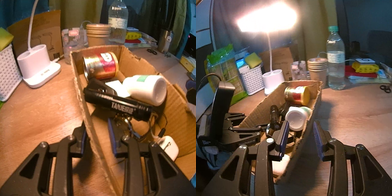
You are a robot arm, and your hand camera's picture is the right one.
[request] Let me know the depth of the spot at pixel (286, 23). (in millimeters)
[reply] 206mm.
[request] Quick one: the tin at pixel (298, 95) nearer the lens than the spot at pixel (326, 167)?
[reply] Nope.
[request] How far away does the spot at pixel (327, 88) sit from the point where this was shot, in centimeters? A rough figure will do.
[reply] 35cm.
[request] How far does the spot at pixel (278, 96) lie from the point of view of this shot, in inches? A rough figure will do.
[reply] 11in.
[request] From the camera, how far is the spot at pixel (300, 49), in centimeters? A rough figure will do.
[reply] 45cm.
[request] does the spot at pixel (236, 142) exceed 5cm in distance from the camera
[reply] Yep.
